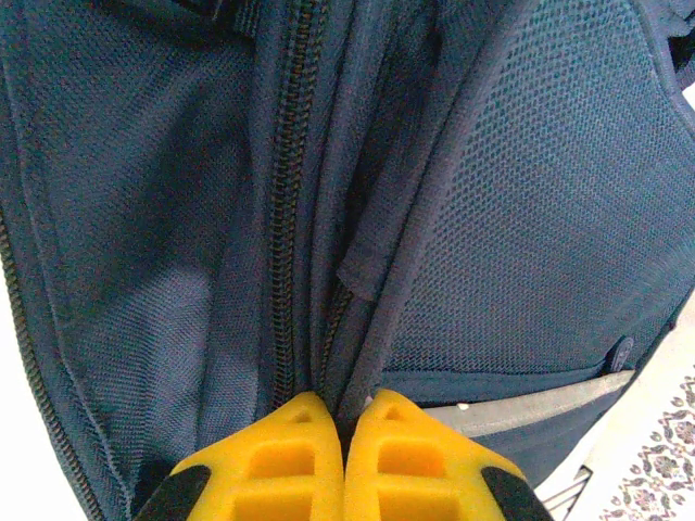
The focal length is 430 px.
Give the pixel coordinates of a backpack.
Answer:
(521, 217)

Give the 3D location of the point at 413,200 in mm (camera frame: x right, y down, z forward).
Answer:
(15, -13, 87)

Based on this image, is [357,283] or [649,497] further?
[649,497]

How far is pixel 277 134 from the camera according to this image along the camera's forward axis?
0.087 m

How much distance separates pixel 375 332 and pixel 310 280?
0.75 inches

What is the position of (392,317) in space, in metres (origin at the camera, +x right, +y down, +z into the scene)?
(0.011, 0.011, 0.089)

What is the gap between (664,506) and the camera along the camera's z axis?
59.2 cm

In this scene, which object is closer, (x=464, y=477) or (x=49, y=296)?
(x=464, y=477)

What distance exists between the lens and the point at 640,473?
0.616 meters

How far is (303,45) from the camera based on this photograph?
80 mm

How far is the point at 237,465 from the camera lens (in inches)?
2.54

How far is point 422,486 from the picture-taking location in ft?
0.195

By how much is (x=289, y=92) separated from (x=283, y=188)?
1.9 cm

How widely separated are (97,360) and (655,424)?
0.744m

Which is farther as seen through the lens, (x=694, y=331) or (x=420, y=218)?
(x=694, y=331)

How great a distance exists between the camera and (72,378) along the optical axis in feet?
0.372

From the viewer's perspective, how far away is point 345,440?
0.256 feet

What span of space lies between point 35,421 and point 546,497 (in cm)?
64.3
